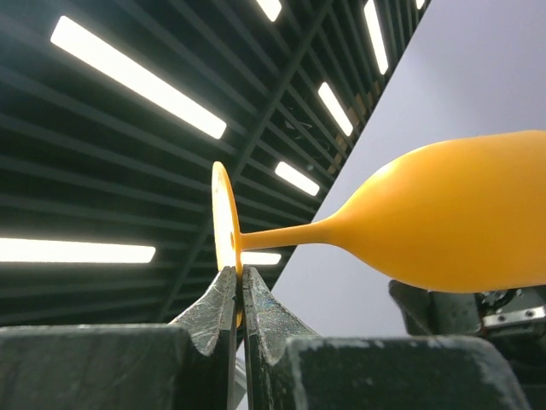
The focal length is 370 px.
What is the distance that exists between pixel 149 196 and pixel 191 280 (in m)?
1.068

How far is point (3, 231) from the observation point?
143.4cm

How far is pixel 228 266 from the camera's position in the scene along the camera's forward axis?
13.8 centimetres

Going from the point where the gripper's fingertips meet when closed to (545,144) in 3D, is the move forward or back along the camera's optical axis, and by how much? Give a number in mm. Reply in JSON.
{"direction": "forward", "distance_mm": 20}

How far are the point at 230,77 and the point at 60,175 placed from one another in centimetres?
107.5

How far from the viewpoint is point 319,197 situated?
13.602 feet

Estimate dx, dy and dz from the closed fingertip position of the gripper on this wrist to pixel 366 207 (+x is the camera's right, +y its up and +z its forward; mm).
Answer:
(55, 27, 24)

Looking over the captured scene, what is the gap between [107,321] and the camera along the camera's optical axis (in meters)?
2.249

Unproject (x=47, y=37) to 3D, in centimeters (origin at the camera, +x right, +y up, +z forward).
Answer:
(-77.0, 57.2, 120.5)

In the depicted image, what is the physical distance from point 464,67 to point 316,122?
7.877 ft

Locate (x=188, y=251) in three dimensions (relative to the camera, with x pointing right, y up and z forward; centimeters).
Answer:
(-59.9, -33.0, 258.6)

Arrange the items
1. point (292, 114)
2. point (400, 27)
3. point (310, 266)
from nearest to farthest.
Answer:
point (310, 266), point (292, 114), point (400, 27)

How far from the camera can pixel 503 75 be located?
0.764m

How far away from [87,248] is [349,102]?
2597 mm

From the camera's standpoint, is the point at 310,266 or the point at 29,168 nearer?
the point at 310,266

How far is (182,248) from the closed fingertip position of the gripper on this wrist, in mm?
2484

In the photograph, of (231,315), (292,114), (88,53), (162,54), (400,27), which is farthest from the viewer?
(400,27)

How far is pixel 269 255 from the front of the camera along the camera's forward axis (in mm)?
3812

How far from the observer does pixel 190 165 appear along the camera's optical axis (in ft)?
7.206

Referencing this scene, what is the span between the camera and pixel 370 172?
883 millimetres

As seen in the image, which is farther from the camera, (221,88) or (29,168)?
(221,88)

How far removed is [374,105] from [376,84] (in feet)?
0.773

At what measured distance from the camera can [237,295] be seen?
116mm

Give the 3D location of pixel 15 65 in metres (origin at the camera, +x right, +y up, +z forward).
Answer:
(-0.899, 0.488, 1.224)

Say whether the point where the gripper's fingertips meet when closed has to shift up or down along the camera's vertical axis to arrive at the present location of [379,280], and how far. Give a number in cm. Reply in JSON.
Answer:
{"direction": "down", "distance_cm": 14.1}

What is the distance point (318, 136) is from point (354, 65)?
2.139 ft

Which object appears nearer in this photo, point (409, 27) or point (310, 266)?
point (310, 266)
